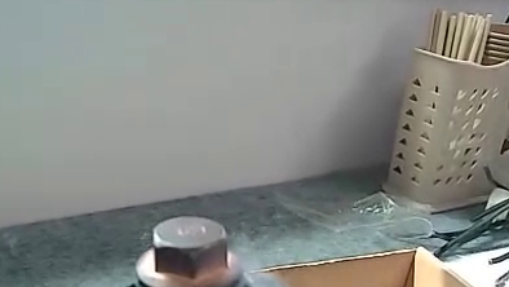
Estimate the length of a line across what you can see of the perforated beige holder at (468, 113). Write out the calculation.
True size ≈ 15.1 cm
Opposite edges: (447, 208), (481, 66)
Size in the image = sqrt((481 - 447)^2 + (208 - 66)^2) = 146 px
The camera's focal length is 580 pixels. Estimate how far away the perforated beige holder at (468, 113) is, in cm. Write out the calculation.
Depth = focal length * true size / size in the image = 580 * 15.1 / 146 = 60.0 cm
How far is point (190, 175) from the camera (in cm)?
58.5
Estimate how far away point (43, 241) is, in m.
0.491
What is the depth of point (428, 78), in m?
0.577
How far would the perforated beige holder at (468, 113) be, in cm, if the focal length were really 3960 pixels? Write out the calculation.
Depth = focal length * true size / size in the image = 3960 * 15.1 / 146 = 409.6 cm
